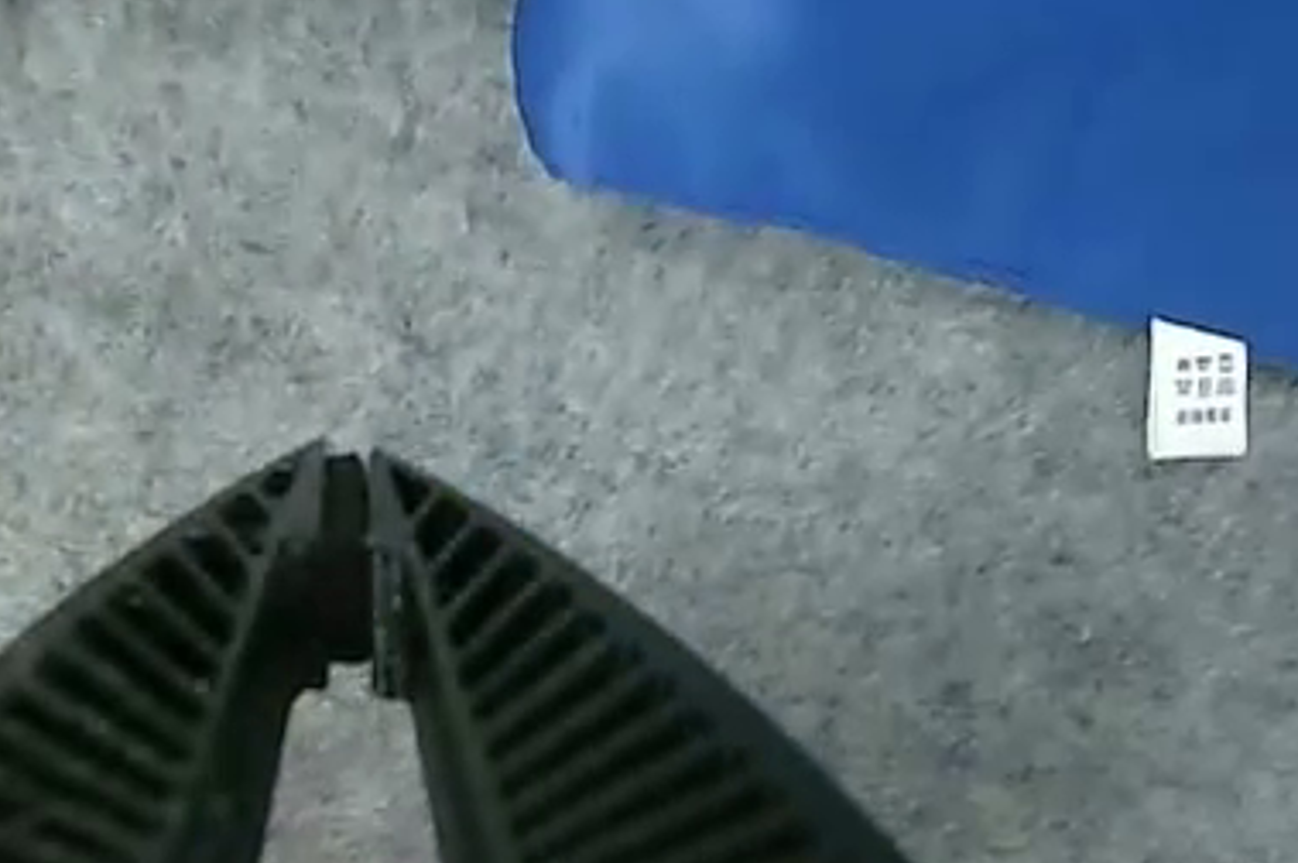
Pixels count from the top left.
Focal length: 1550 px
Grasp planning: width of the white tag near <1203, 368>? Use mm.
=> Probably around 12 millimeters.
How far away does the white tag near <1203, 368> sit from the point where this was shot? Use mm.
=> Roughly 208 millimeters from the viewpoint.
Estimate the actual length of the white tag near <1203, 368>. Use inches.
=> Best guess, 0.7 inches.
